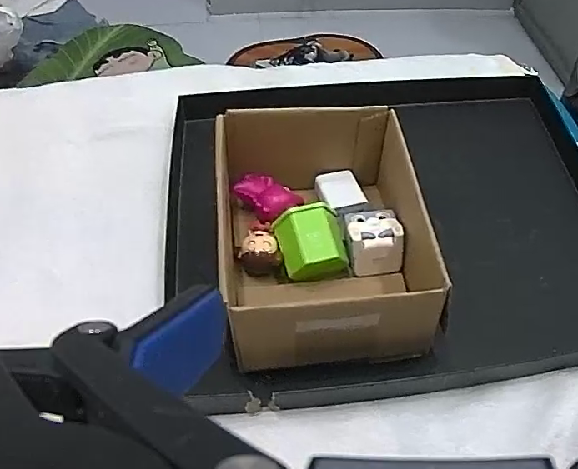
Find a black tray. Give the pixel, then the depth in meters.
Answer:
[520,246], 0.566 meters

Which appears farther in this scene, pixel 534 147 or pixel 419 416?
pixel 534 147

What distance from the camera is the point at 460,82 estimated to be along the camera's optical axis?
26.53 inches

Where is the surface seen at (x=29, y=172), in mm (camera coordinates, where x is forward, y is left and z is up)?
(625, 281, 57)

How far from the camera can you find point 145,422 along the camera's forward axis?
75mm

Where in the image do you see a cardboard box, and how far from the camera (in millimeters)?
[337, 321], 428 millimeters

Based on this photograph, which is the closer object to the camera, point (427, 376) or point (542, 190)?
point (427, 376)

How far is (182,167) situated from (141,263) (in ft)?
0.40

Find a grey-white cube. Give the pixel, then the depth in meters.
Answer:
[376,242], 0.506 meters

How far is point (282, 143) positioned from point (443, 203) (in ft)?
0.56

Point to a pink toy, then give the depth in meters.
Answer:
(262, 194), 0.553 meters

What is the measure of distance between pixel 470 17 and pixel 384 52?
360 mm

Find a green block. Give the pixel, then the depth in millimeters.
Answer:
(312,242), 504 millimeters

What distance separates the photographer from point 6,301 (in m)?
0.53

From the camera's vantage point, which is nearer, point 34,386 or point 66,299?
point 34,386

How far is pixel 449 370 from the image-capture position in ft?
1.60

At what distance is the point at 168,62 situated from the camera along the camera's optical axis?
4.927 feet

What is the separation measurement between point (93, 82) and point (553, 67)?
132.4 cm

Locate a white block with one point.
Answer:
(341,188)

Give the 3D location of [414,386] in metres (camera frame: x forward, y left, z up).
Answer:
(0.456, -0.091, -0.116)

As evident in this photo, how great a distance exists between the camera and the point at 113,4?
1681 mm

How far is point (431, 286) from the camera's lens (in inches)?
17.95

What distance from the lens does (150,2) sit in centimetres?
169.6
